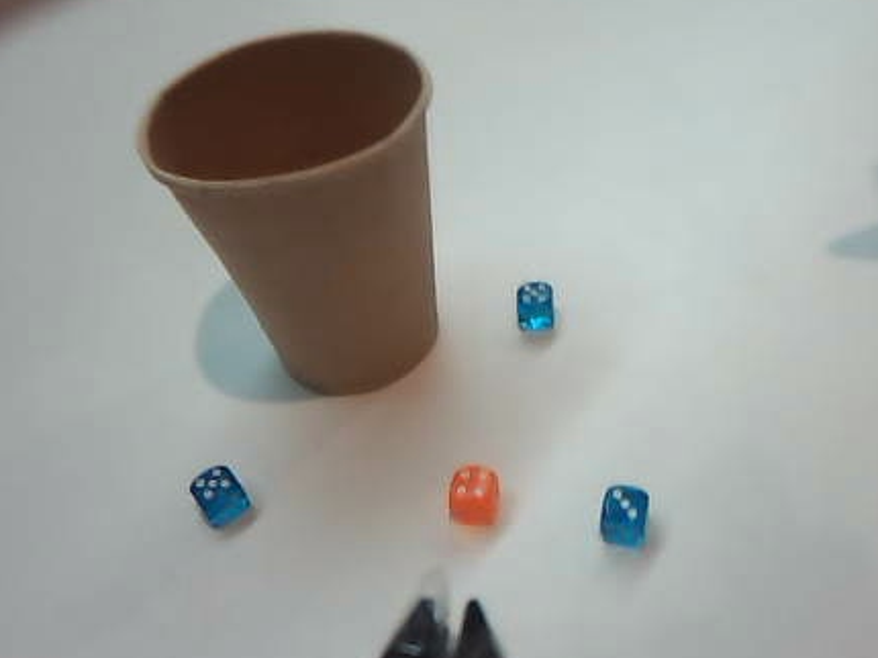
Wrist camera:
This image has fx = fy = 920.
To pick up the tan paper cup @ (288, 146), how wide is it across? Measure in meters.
The tan paper cup @ (288, 146): about 0.064m.
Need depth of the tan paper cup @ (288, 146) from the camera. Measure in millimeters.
Maybe 289mm.
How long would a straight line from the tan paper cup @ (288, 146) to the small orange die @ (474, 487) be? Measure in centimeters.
approx 12.1cm
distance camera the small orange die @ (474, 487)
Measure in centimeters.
Estimated at 24.8cm.
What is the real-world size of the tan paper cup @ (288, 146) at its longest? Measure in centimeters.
10.5cm.
